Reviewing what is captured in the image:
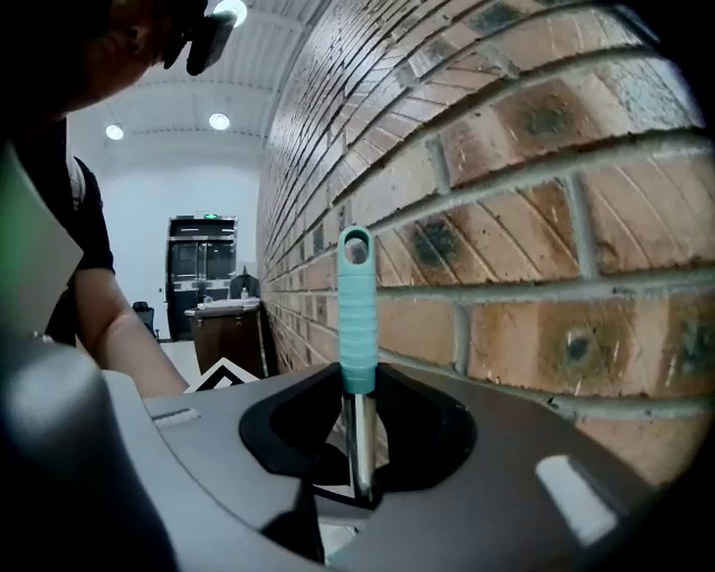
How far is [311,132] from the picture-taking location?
1.084ft

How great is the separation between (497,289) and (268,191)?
4.979 ft

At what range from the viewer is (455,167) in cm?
9.0

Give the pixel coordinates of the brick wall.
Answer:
[536,225]

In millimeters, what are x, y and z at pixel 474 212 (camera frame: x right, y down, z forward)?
(67, -42, 85)

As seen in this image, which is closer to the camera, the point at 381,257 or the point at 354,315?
the point at 354,315

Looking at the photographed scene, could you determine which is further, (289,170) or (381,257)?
(289,170)

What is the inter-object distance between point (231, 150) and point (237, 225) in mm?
2486

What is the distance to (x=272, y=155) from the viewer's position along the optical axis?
118.9 cm

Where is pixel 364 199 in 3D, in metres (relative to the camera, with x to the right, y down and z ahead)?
(0.005, -0.090, 0.170)

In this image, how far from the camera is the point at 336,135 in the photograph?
221mm

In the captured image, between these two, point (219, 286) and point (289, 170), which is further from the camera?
point (219, 286)

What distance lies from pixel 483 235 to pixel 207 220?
5.51 meters

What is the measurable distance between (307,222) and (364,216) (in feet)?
0.65

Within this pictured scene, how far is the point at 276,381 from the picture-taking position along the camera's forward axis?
70 millimetres

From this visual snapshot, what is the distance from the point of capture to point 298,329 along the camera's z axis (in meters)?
0.42

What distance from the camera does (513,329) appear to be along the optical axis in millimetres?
70

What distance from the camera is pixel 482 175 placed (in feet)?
0.25
